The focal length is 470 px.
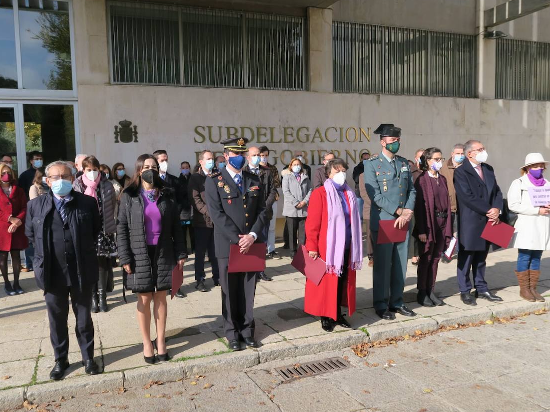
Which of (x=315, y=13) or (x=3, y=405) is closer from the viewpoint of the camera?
(x=3, y=405)

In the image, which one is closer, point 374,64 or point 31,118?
point 31,118

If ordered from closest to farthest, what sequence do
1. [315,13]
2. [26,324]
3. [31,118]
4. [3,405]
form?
[3,405]
[26,324]
[31,118]
[315,13]

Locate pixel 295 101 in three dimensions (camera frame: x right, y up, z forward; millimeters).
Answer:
(481, 2438, 11025)

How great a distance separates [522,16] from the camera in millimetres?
12531

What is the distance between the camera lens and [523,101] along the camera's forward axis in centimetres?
1394

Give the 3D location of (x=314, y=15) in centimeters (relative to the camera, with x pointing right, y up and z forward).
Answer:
(93, 447, 1120)

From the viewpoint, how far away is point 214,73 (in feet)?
34.6

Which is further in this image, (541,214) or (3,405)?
(541,214)

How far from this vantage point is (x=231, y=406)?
3809mm

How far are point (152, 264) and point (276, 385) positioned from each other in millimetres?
1590

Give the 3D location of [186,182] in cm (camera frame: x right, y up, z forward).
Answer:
(-164, 44, 866)

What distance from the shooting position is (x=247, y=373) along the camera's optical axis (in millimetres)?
4438

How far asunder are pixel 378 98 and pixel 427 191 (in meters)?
6.43

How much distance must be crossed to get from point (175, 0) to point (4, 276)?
657 centimetres

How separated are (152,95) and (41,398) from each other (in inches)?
277

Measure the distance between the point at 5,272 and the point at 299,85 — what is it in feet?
24.8

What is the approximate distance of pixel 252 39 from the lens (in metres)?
10.9

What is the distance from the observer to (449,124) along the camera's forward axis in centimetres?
1279

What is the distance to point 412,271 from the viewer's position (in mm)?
8156

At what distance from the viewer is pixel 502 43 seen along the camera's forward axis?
1394 cm

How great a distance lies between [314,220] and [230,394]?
1987 millimetres

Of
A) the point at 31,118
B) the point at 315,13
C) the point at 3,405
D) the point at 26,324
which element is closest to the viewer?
the point at 3,405
